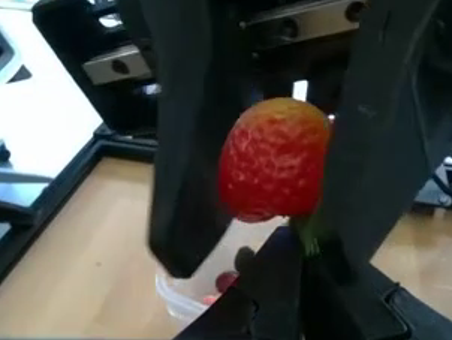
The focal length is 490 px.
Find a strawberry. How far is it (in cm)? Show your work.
Location: (276, 143)
Endpoints: (262, 221), (283, 98)
Size in pixels = √((283 − 262)² + (221 − 98)²) = 125 px
Real size ≈ 2.8 cm
Distance = focal length × real size / size in pixels = 490 × 2.8 / 125 = 11.0 cm
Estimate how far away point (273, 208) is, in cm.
10.7
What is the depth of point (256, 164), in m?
0.104
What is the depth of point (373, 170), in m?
0.100
